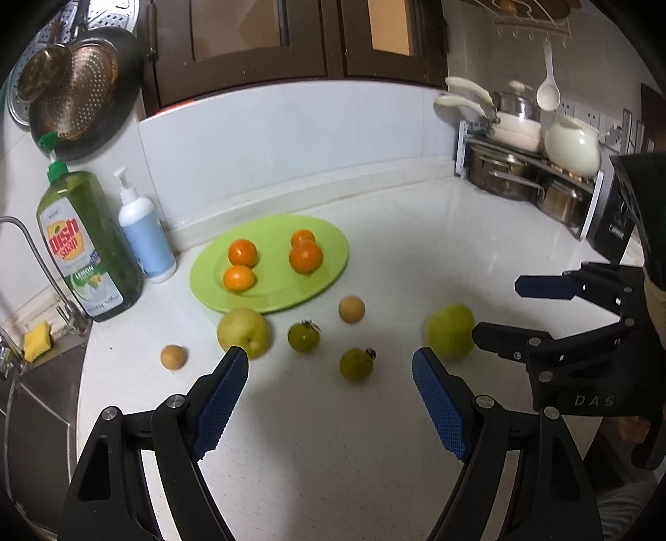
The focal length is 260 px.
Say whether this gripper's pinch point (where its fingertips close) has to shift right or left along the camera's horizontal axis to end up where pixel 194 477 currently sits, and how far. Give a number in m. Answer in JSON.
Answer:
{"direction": "left", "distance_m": 0.033}

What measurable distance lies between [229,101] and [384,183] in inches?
14.59

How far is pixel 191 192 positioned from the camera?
0.37m

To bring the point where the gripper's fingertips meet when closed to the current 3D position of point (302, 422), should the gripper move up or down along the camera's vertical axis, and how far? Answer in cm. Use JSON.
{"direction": "down", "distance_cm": 7.8}

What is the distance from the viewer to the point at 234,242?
1.053ft

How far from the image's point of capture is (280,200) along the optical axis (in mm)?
454

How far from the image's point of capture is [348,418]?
18.4 centimetres

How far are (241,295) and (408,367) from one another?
0.20 metres

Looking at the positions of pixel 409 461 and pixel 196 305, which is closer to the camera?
pixel 409 461

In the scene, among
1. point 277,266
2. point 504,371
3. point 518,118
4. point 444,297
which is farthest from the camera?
point 518,118

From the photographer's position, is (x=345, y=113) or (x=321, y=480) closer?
(x=321, y=480)

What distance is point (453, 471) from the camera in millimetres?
137

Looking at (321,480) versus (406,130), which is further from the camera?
(406,130)

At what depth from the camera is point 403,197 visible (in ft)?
1.66

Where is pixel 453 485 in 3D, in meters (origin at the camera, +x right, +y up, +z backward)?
(0.092, -0.150, -0.128)

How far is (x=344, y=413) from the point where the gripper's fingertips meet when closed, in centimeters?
9.2

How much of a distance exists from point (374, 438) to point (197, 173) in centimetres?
44.4

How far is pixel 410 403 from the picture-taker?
0.620 feet

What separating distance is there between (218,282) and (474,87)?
0.67 metres

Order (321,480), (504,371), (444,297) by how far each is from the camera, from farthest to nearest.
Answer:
(444,297) → (504,371) → (321,480)

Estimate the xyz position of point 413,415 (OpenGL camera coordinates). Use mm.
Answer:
(67, -108, -180)

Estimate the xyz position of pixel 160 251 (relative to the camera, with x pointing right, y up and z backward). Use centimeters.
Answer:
(-25.3, 4.6, -31.8)

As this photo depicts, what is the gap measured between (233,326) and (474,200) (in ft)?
1.81

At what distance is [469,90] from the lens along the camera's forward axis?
1.339 ft

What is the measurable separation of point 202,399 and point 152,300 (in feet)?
1.06

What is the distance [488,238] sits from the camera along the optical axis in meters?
0.37

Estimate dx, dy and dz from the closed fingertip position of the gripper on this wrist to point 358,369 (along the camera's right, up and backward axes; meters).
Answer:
(0.023, -0.035, -0.068)
